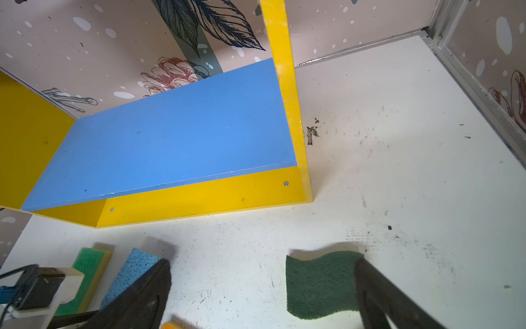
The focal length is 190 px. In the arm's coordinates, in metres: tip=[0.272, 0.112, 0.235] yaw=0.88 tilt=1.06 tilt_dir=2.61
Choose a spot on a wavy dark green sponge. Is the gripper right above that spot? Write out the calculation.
Wavy dark green sponge: pixel (318, 284)
Where the gripper would land: (300, 280)
Gap right in the picture ≈ 0.024 m
Gap up in the picture ≈ -0.005 m
Picture right, in the arm's axes = (cos(yaw), sin(yaw)) = (cos(0.88), sin(0.88)) = (0.637, 0.771)
Picture up, in the arm's axes = (-sin(yaw), cos(yaw)) = (-0.771, 0.637)
Move = gap right * picture right + gap up * picture up = 0.024 * (0.637, 0.771) + (-0.005) * (-0.771, 0.637) = (0.019, 0.015) m
New position = tip + move = (0.272, 0.112) + (0.019, 0.015) = (0.291, 0.127) m
Length of the move = sqrt(0.019^2 + 0.015^2) = 0.024 m
Lined up (within 0.02 m)? 0.024 >= 0.02, so no
